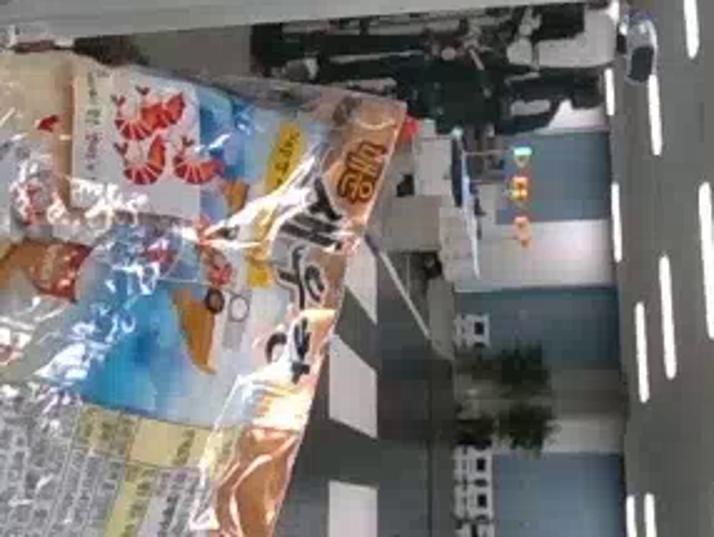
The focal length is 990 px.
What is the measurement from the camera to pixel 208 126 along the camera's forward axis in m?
0.23

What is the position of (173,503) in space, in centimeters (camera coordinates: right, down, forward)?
(-4.3, 5.6, 22.9)

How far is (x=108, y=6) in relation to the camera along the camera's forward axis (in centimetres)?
27.2

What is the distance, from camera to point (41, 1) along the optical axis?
10.86 inches

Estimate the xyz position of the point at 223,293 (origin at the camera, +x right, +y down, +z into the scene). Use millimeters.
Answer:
(-31, 6, 229)

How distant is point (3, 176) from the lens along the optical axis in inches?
8.11

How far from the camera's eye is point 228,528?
0.795ft

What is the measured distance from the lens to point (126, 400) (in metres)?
0.22

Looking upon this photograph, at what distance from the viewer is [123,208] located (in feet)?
0.71

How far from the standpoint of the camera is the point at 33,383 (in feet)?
0.69

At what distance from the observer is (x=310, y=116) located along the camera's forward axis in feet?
0.80

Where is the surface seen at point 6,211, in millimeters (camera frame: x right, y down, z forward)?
(-75, -12, 206)

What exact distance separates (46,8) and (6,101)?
79 mm
